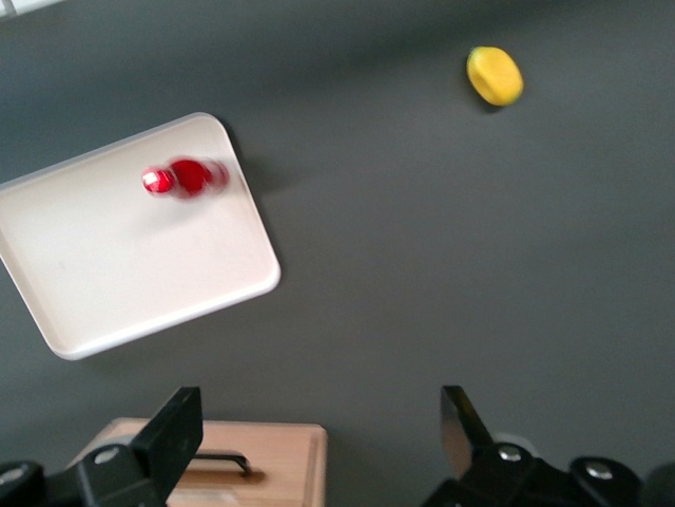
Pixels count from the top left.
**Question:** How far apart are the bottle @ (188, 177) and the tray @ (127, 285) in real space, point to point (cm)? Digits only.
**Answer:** 24.7

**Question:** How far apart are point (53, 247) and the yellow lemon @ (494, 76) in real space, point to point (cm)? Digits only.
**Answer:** 65.7

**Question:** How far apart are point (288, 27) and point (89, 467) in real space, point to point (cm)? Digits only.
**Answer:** 57.3

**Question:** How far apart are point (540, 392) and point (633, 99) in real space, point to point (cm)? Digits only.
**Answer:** 46.3

